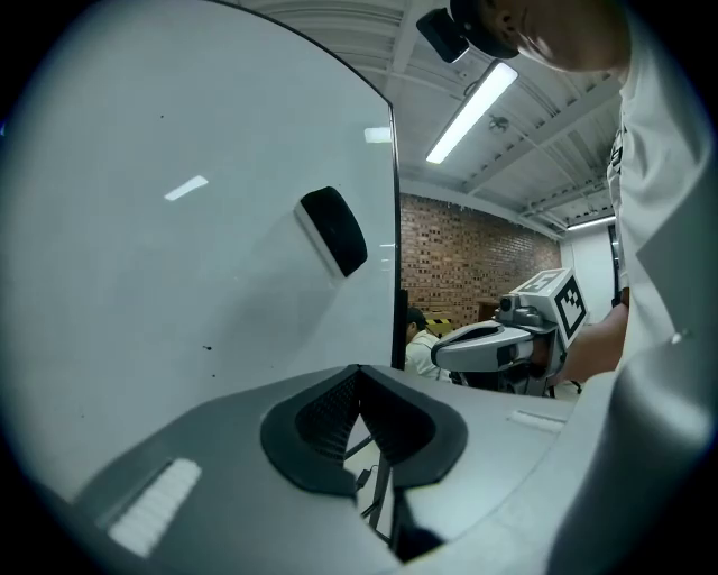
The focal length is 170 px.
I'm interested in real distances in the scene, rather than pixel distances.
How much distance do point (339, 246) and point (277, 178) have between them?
0.123 metres

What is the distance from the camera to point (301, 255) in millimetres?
212

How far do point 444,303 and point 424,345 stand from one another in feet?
5.233

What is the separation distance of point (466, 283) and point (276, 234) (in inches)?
120.31

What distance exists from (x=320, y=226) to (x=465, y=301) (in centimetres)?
298.3

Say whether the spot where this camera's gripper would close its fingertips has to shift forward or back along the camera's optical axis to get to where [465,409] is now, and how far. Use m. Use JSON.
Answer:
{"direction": "back", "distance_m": 0.058}

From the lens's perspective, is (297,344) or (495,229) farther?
(495,229)

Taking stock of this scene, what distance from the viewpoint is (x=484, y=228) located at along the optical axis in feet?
8.856

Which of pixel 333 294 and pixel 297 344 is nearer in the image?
pixel 297 344

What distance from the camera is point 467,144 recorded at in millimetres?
1658

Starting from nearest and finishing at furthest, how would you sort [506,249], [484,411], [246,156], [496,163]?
[484,411], [246,156], [496,163], [506,249]

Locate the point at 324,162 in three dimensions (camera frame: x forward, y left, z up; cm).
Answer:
(23.4, 5.6, 19.9)

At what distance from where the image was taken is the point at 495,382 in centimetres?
16.2

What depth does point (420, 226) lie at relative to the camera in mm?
2552

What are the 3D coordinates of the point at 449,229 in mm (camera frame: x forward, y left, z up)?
(2612, -1523, 957)

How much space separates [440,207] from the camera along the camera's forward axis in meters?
2.623

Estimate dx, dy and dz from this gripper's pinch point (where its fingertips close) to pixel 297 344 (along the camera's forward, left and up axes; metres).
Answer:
(0.097, 0.089, -0.023)

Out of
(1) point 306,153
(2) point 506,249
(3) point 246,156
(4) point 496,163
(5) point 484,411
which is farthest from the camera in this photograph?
(2) point 506,249

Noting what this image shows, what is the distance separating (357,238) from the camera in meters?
0.235

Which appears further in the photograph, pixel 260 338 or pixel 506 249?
pixel 506 249

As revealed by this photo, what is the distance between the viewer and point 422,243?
253.5 cm

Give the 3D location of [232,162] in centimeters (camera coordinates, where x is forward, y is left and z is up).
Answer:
(14.3, 14.8, 14.4)

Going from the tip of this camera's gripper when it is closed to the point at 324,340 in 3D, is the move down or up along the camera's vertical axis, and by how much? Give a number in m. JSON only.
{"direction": "down", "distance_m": 0.027}

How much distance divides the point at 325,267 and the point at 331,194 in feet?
0.327

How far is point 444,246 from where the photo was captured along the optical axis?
258.0 cm

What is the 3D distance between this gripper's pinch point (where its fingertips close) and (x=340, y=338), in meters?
0.156

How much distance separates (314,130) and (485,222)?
11.956ft
